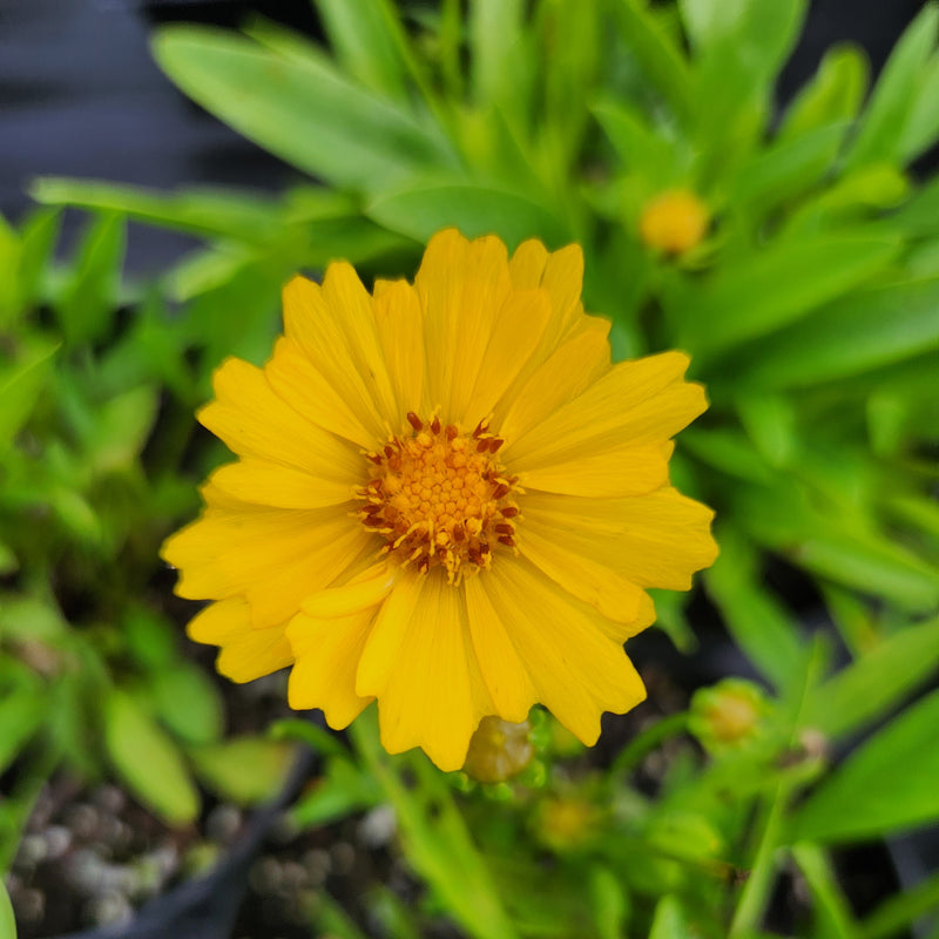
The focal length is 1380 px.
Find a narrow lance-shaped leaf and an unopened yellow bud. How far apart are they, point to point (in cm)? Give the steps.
Narrow lance-shaped leaf: pixel (302, 108), depth ≈ 19.3 cm
Unopened yellow bud: pixel (728, 714), depth ≈ 15.5 cm
Offset across the image ≈ 9.4 cm
Depth offset = 19.3 - 15.5 = 3.8 cm
Straight-line distance = √(offset across the image² + depth offset²) = √(9.4² + 3.8²) = 10.1 cm
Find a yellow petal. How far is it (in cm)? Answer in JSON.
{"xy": [264, 555], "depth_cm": 12.1}
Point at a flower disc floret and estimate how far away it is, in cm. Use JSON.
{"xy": [440, 497], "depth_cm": 13.6}
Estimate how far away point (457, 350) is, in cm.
12.4
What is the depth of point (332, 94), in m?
0.193
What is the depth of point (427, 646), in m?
0.124
